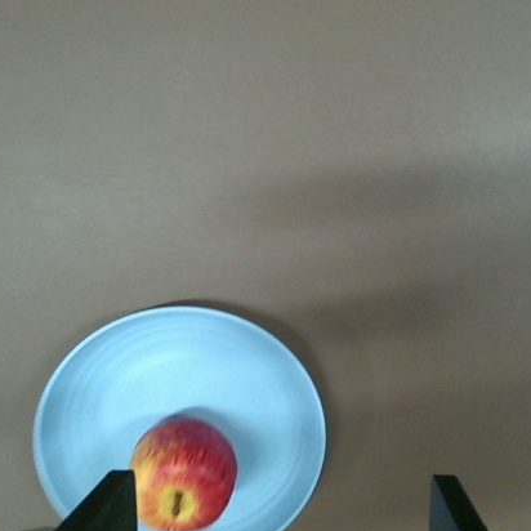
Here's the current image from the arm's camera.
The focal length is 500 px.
**Question:** Would a move to the left bring the gripper in line with the apple?
**Answer:** yes

**Question:** Would a move to the left bring the gripper in line with the light blue plate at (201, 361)?
**Answer:** yes

**Question:** I need the approach-axis distance from the fingertips to the light blue plate. Roughly is fine.
**Answer:** approx. 19 centimeters

**Question:** If we only count the gripper's forward direction, how far is the apple from the fingertips? Roughly is fine.
**Answer:** approx. 15 centimeters

